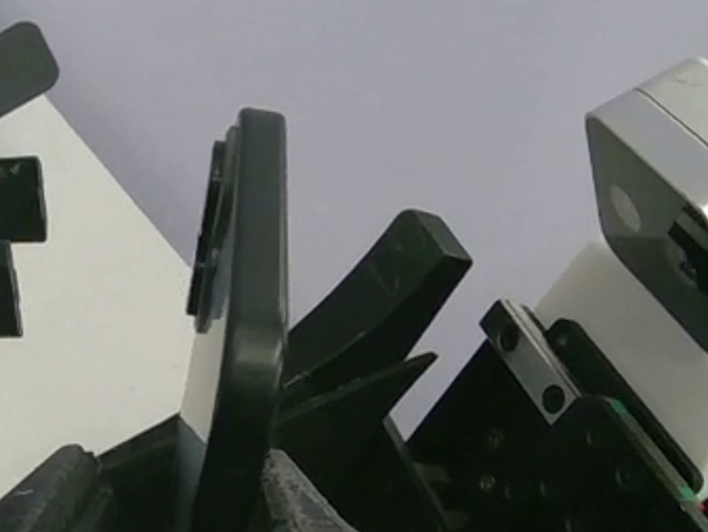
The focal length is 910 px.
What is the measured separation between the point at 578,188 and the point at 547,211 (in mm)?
31

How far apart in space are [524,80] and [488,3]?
0.07m

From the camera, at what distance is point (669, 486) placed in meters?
0.18

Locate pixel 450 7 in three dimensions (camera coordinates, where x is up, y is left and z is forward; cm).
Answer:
(20.7, -7.4, 78.6)

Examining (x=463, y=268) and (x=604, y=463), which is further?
(x=463, y=268)

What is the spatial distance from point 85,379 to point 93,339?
0.147ft

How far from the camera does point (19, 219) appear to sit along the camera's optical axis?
27.0cm

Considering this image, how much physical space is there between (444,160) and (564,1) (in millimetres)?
152

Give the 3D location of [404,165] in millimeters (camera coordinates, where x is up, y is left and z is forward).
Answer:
(86, -40, 827)

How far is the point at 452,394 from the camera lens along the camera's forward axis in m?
0.24

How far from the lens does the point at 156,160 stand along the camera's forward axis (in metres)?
0.88

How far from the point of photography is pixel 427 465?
0.783 feet

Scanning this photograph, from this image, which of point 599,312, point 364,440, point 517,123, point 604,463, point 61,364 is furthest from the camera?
point 517,123

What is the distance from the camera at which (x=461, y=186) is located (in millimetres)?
821

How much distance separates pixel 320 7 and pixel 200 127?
0.507ft

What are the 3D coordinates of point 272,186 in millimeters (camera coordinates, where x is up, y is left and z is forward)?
(11, 12, 134)

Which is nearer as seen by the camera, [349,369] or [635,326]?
[635,326]

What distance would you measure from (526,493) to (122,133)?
2.465ft

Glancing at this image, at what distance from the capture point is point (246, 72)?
0.84 m

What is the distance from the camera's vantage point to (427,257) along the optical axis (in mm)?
227

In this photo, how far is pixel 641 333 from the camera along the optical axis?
0.21 m

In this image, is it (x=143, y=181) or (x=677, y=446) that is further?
(x=143, y=181)

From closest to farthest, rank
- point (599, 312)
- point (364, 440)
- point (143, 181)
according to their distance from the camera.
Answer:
point (599, 312)
point (364, 440)
point (143, 181)
